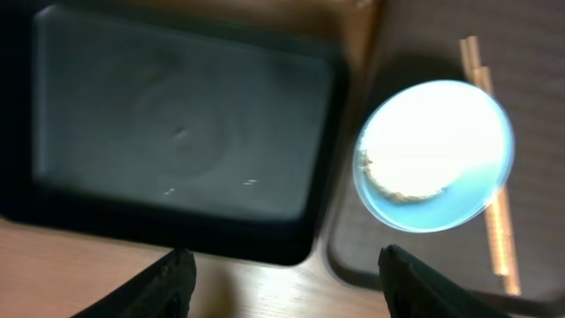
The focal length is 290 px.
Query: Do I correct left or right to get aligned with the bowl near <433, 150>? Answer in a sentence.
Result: To center on the bowl near <433, 150>, the arm must translate right.
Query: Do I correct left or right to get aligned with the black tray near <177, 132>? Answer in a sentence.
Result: To center on the black tray near <177, 132>, the arm must translate left.
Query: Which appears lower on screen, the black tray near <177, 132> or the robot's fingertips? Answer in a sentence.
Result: The robot's fingertips are lower in the image.
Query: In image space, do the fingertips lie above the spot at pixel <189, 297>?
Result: Yes.
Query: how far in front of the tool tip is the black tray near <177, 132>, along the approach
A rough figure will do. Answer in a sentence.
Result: The along-axis distance from the fingertips to the black tray near <177, 132> works out to 17 cm.
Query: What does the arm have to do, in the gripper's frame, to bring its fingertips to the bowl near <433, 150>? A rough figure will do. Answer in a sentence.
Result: Move the gripper 13 cm right, 3 cm down and 16 cm forward.
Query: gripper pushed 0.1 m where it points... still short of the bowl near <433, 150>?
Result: Yes.
